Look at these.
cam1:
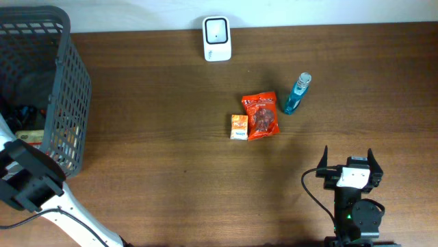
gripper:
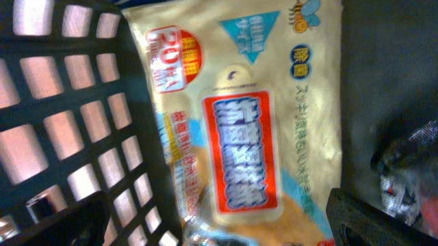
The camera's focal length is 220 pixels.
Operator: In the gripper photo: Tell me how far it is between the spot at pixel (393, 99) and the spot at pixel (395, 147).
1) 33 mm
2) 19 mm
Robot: 1
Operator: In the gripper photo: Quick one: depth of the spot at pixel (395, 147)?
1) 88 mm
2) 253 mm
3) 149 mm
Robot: 3
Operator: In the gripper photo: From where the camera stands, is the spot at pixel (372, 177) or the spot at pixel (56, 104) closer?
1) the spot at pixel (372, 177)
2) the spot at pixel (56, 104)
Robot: 2
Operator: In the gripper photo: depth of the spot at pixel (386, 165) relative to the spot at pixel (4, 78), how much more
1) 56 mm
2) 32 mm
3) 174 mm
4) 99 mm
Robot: 1
